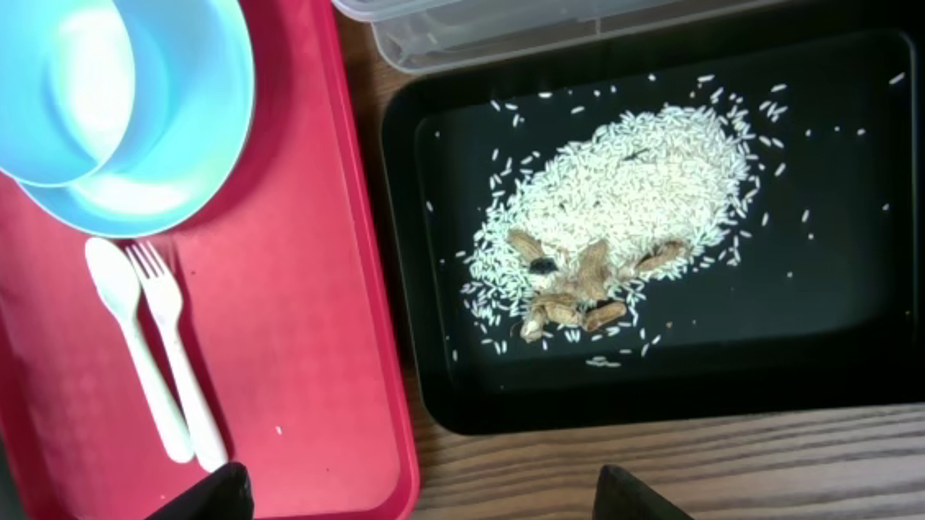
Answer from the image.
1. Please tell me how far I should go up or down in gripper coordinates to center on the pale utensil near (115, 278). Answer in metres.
The gripper's vertical error to the pale utensil near (115, 278), expressed in its own frame, is 0.062 metres down.
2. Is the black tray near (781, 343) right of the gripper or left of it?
right
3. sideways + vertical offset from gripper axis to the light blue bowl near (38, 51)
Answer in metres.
Move the gripper 0.236 metres left and 0.072 metres up.
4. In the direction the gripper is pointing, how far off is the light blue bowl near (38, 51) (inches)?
Around 11.1 inches forward.
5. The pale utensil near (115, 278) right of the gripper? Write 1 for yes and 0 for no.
0
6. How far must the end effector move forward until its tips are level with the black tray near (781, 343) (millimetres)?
Around 179 millimetres forward.
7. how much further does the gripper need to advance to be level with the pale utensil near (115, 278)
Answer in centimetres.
Roughly 24.3 centimetres.
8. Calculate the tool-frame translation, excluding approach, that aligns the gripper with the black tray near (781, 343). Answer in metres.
In the gripper frame, pointing the fingers straight at the black tray near (781, 343) calls for a shift of 0.194 metres right and 0.072 metres down.
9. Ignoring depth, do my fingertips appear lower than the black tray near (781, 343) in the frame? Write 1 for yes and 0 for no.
1.
